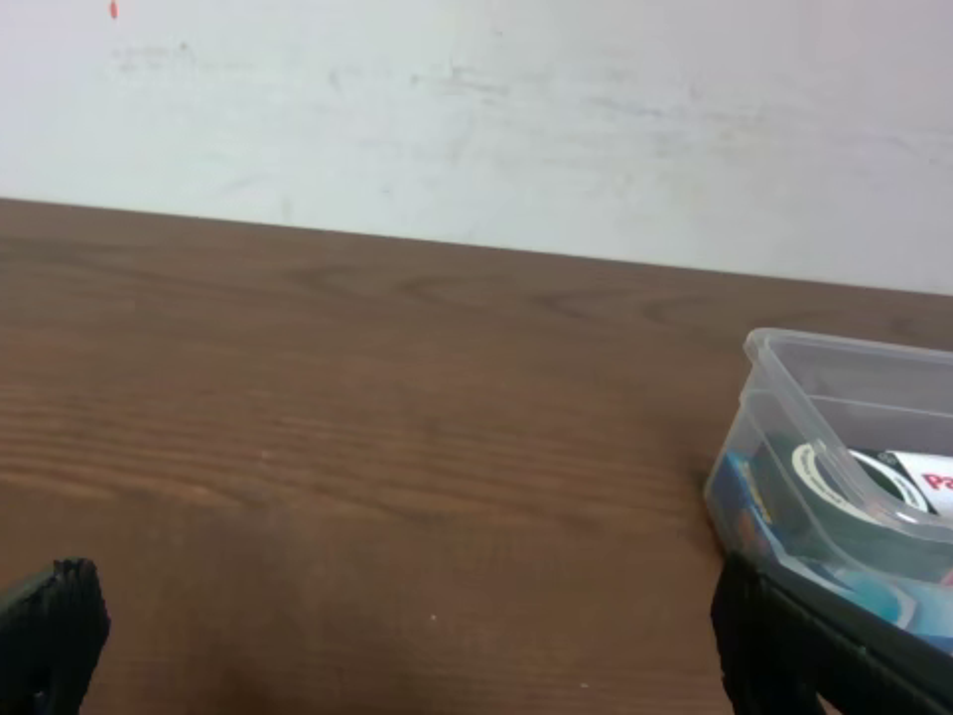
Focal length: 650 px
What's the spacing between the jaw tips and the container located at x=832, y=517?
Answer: 25.1 cm
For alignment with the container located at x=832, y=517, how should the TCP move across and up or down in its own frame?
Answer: 18.2 cm to the right, 10.3 cm down
